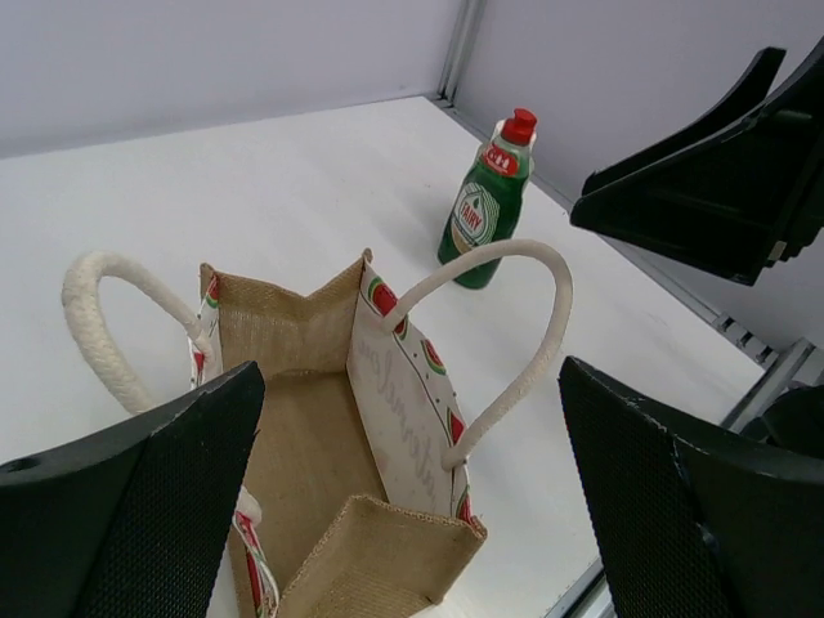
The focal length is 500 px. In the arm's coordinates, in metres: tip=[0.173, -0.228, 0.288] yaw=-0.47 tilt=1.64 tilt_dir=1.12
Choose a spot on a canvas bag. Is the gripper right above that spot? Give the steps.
Canvas bag: at (362, 524)
Where the gripper would land: (335, 586)
Offset right in the image ~ 0.007 m
Offset up in the image ~ 0.013 m
Image right, in the arm's axes = (cos(yaw), sin(yaw)) = (cos(-0.47), sin(-0.47)) = (0.892, -0.453)
Image up, in the arm's axes = (-sin(yaw), cos(yaw)) = (0.453, 0.892)
Move = offset right * image right + offset up * image up = 0.007 * (0.892, -0.453) + 0.013 * (0.453, 0.892) = (0.012, 0.008) m
New position = tip + move = (0.173, -0.228) + (0.012, 0.008) = (0.185, -0.220) m
Length of the move = sqrt(0.012**2 + 0.008**2) = 0.014 m
Lined up (within 0.02 m)? 0.014 < 0.02, so yes
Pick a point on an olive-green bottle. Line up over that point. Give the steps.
Olive-green bottle: at (484, 215)
Where the gripper would land: (335, 586)
Offset right in the image ~ 0.116 m
Offset up in the image ~ 0.354 m
Image right, in the arm's axes = (cos(yaw), sin(yaw)) = (cos(-0.47), sin(-0.47)) = (0.892, -0.453)
Image up, in the arm's axes = (-sin(yaw), cos(yaw)) = (0.453, 0.892)
Move = offset right * image right + offset up * image up = 0.116 * (0.892, -0.453) + 0.354 * (0.453, 0.892) = (0.264, 0.263) m
New position = tip + move = (0.173, -0.228) + (0.264, 0.263) = (0.437, 0.035) m
Length of the move = sqrt(0.264**2 + 0.263**2) = 0.373 m
Lined up already (within 0.02 m)? 0.373 >= 0.02, so no
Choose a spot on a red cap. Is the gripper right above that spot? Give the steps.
Red cap: at (519, 128)
Where the gripper would land: (335, 586)
Offset right in the image ~ 0.123 m
Offset up in the image ~ 0.370 m
Image right, in the arm's axes = (cos(yaw), sin(yaw)) = (cos(-0.47), sin(-0.47)) = (0.892, -0.453)
Image up, in the arm's axes = (-sin(yaw), cos(yaw)) = (0.453, 0.892)
Move = offset right * image right + offset up * image up = 0.123 * (0.892, -0.453) + 0.370 * (0.453, 0.892) = (0.277, 0.274) m
New position = tip + move = (0.173, -0.228) + (0.277, 0.274) = (0.450, 0.046) m
Length of the move = sqrt(0.277**2 + 0.274**2) = 0.390 m
Lined up (within 0.02 m)? 0.390 >= 0.02, so no
